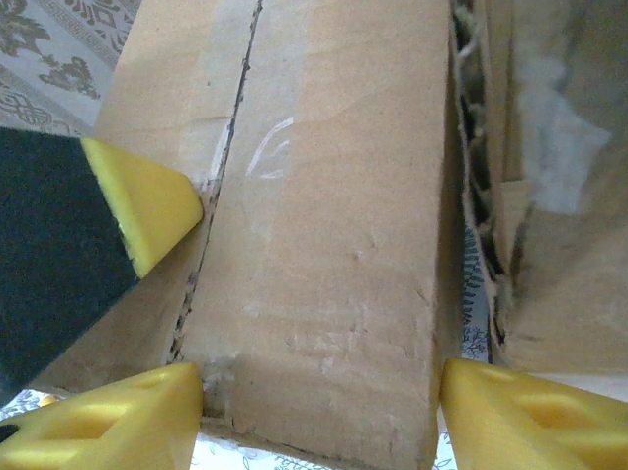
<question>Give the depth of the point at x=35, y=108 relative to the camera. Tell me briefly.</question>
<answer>Depth: 36.2 cm.</answer>
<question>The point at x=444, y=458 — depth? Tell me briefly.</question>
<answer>Looks like 20.7 cm.</answer>
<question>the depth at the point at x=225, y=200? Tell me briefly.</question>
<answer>Estimated at 11.5 cm.</answer>
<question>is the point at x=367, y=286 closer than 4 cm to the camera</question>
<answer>Nope</answer>
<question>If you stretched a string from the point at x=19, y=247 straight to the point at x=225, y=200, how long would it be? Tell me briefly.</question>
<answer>~5.2 cm</answer>
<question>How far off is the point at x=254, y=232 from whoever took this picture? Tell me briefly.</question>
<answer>Estimated at 10.8 cm.</answer>
